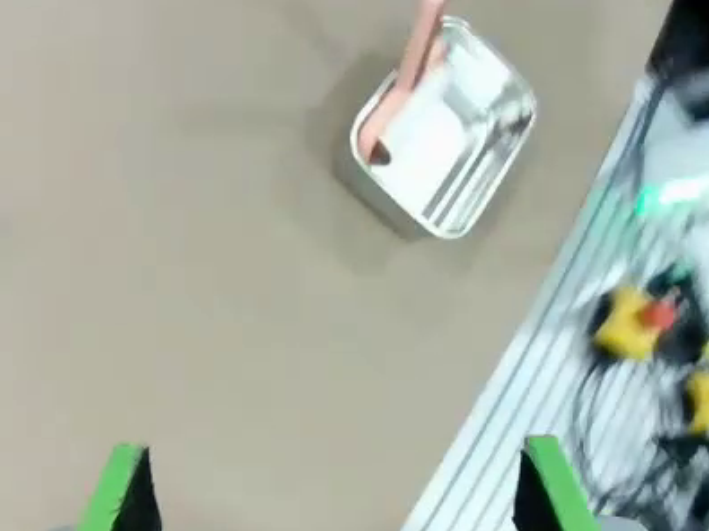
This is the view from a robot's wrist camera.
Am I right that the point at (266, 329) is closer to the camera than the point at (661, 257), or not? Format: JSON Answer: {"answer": true}
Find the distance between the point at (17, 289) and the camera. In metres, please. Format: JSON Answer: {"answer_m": 0.417}
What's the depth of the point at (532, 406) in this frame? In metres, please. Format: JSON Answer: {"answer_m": 0.770}
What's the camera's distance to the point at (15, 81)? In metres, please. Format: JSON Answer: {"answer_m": 0.432}
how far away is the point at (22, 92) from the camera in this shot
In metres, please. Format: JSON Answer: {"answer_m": 0.434}
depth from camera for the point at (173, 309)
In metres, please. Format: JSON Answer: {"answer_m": 0.464}
